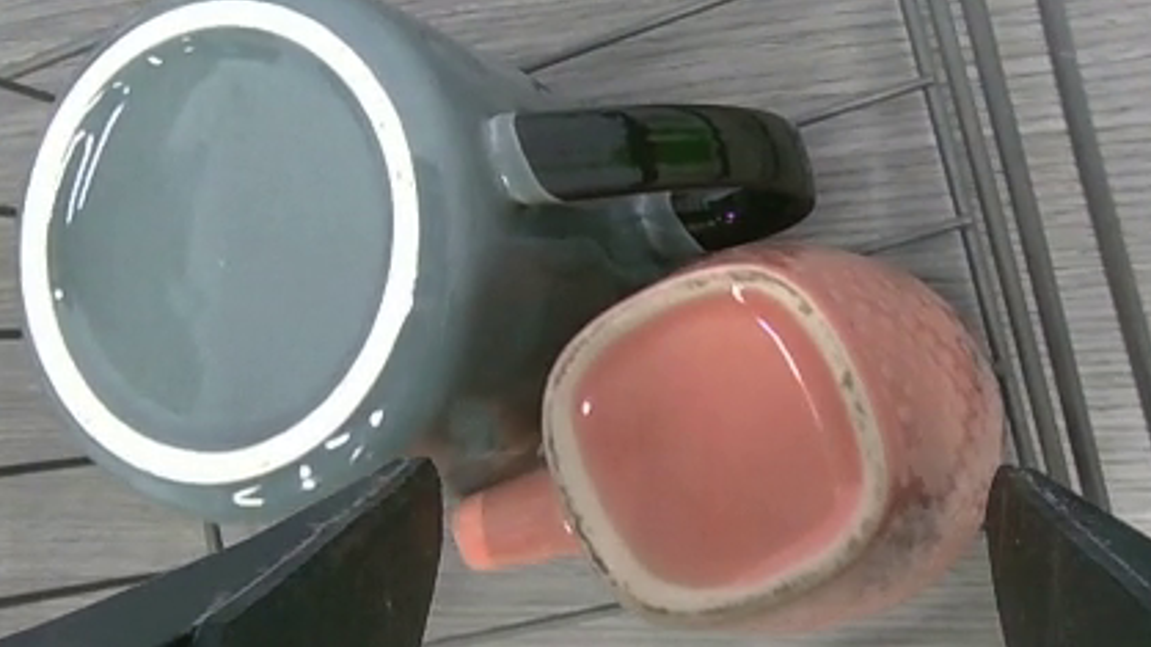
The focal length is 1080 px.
<question>I'd like to know the width of the mug at (775, 428). Measure in millimetres.</question>
<answer>61mm</answer>
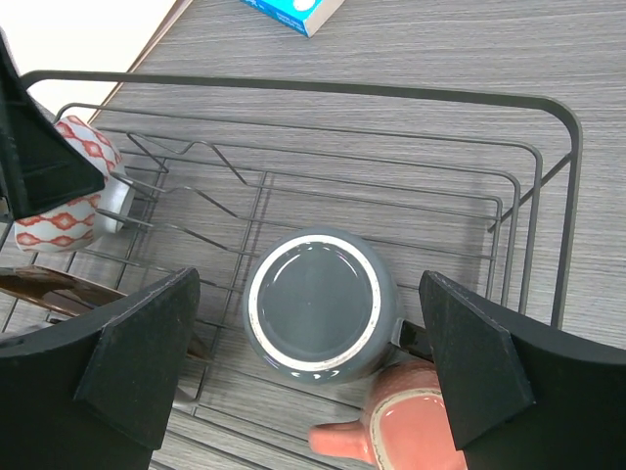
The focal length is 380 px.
<question>I'd like to know the width of the dark grey mug at (325, 320). Measure in millimetres.</question>
<answer>82mm</answer>
